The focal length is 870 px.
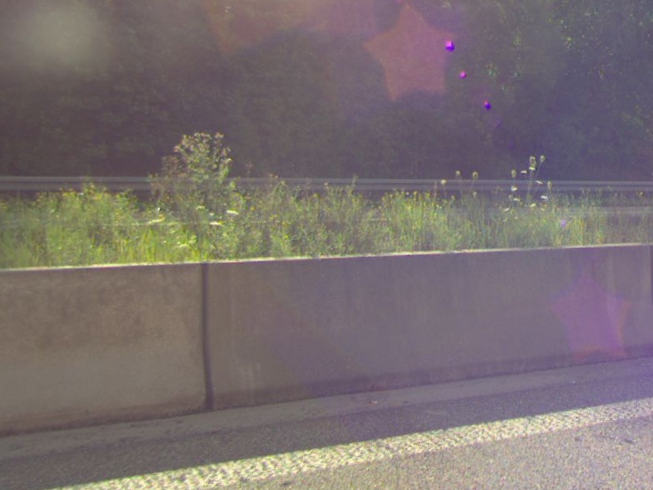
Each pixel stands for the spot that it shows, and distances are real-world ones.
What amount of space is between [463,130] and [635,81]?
7.62m

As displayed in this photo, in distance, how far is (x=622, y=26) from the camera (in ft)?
98.5

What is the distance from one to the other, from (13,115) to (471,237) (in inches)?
816

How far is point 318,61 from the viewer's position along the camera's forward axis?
29.2m

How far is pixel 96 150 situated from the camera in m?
25.2

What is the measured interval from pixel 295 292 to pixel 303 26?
2227 centimetres

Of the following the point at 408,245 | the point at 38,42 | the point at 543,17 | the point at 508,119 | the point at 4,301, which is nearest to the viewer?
the point at 4,301

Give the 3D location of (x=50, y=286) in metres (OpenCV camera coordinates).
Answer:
(-1.50, 0.21, 5.46)

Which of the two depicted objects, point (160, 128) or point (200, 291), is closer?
point (200, 291)

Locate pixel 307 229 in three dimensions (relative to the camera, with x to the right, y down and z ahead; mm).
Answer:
(-120, -118, 6758)

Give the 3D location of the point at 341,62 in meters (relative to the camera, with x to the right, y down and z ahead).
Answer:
(0.49, -5.63, 28.38)

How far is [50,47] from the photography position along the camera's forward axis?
82.3 feet

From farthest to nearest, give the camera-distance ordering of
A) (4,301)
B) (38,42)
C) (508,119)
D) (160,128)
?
(508,119) → (160,128) → (38,42) → (4,301)

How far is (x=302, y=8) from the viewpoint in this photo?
27.0 m

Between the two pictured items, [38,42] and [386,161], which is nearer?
[38,42]

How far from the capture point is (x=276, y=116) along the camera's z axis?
27762 mm

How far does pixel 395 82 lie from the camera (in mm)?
28291

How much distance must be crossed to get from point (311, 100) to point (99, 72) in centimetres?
635

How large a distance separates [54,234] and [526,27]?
86.0ft

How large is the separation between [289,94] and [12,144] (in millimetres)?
7528

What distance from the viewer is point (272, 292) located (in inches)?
232

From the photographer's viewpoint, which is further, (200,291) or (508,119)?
(508,119)

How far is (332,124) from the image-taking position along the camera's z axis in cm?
2862
